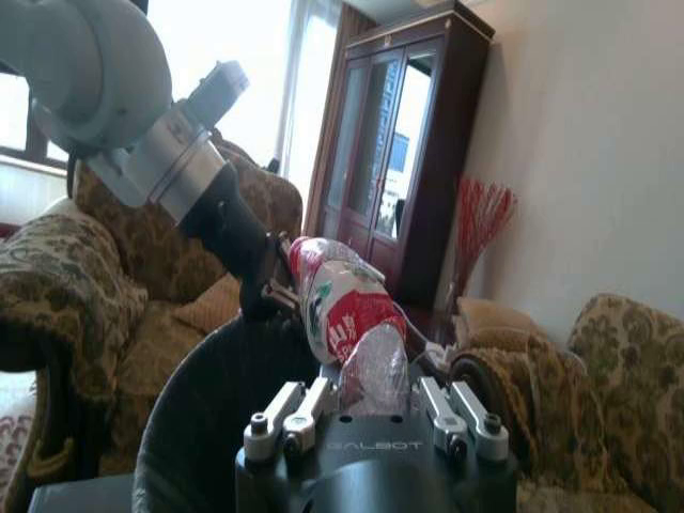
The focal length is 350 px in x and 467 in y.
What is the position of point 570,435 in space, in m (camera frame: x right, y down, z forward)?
(0.780, 0.448, 1.189)

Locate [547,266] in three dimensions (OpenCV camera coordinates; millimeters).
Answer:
(1198, 17, 2036)

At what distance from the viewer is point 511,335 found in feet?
5.644

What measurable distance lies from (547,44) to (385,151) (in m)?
1.224

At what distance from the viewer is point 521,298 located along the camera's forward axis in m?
2.156

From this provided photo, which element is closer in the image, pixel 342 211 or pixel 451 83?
pixel 451 83

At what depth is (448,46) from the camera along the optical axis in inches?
93.05

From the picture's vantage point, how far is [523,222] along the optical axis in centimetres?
220.0

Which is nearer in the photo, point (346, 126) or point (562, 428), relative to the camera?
point (562, 428)

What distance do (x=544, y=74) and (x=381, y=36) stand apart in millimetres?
1441

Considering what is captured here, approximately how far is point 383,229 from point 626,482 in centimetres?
188.7

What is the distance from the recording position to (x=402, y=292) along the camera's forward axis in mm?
2612

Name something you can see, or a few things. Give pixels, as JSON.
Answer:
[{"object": "bottle", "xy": [348, 315]}, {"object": "bin", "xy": [230, 418]}]

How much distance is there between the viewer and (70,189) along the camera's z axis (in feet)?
4.817

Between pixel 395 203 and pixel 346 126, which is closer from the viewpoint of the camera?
pixel 395 203

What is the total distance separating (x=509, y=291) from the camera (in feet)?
7.324

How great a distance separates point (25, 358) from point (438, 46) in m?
2.505

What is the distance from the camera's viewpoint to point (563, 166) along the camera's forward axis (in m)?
2.023
